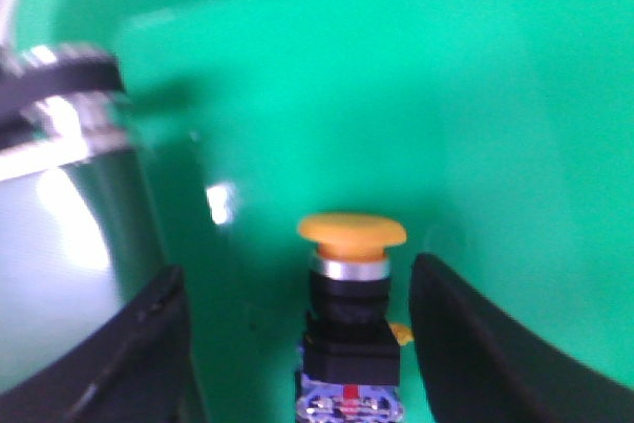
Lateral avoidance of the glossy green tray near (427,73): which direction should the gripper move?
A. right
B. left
B
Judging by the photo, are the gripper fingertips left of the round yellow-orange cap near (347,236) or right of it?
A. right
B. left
B
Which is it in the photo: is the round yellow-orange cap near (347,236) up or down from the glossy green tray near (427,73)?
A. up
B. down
B
